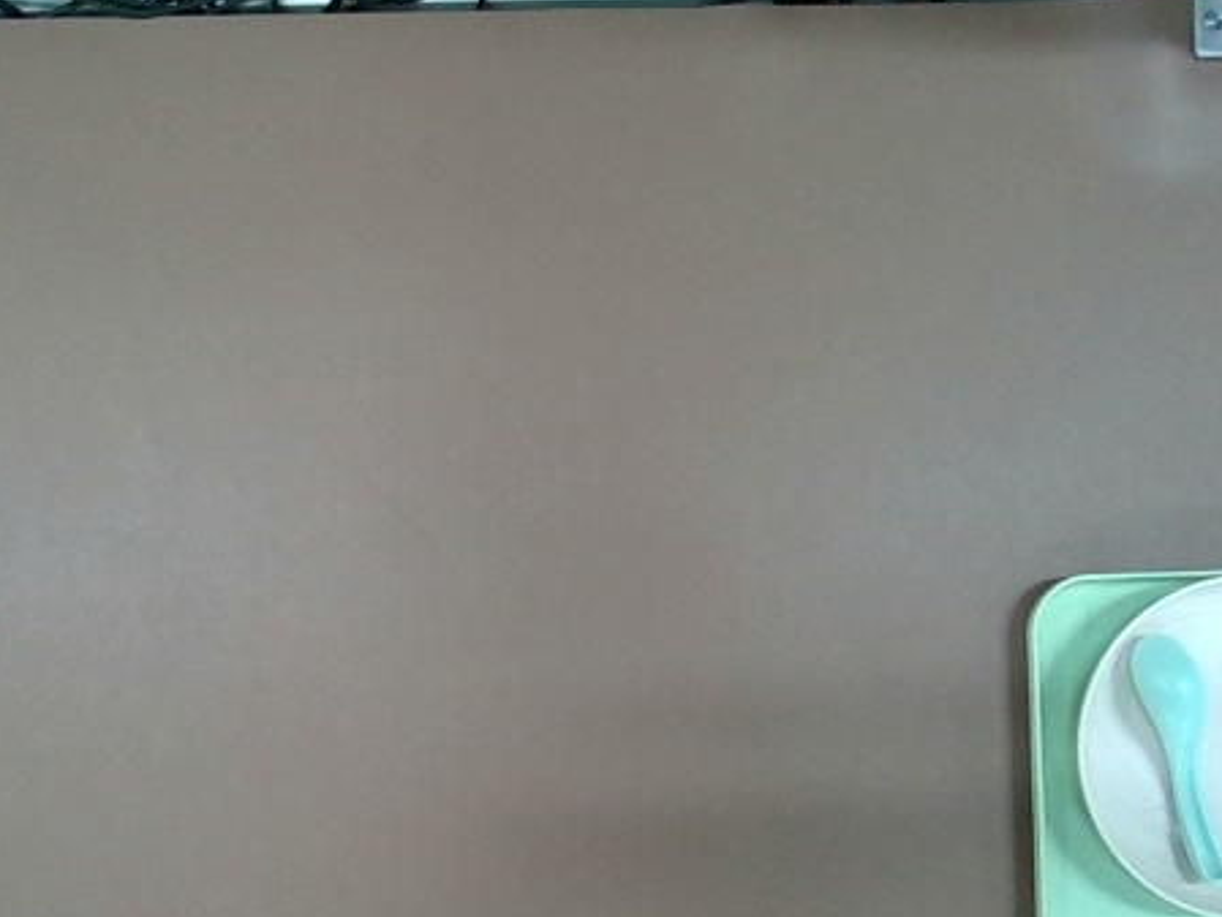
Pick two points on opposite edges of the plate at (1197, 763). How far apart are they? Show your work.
Physical span ≈ 18.7 cm
Opposite edges: (1197, 583), (1197, 910)
Apparent span = 910 − 583 = 327 px
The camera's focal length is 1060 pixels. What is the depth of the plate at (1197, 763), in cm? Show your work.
Depth = focal length × physical span / apparent span = 1060 × 18.7 / 327 = 60.6 cm
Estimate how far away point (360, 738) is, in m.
0.613
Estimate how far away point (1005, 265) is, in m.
0.618
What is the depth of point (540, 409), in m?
0.615
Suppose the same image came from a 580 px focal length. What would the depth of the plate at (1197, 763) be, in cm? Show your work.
Depth = focal length × physical span / apparent span = 580 × 18.7 / 327 = 33.2 cm
